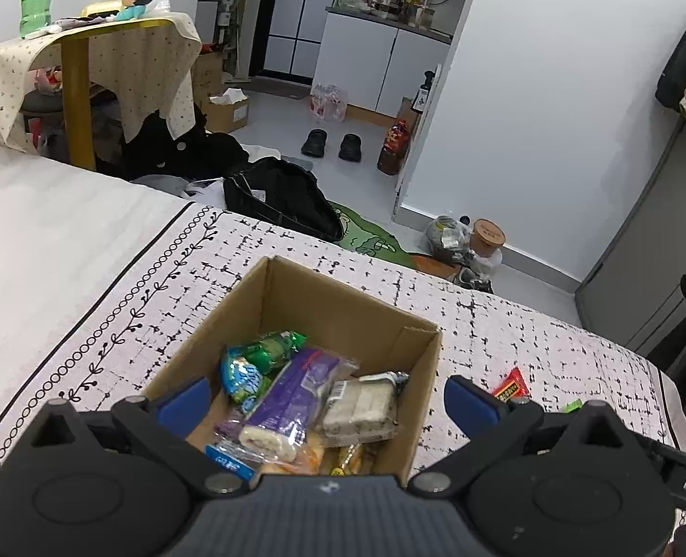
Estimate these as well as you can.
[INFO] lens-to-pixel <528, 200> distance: 1.26 metres.
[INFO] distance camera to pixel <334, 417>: 0.25 metres.
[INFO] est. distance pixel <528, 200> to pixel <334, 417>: 1.32 metres.
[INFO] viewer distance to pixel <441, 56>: 1.98 metres.
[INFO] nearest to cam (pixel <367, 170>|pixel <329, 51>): Pixel <367, 170>.
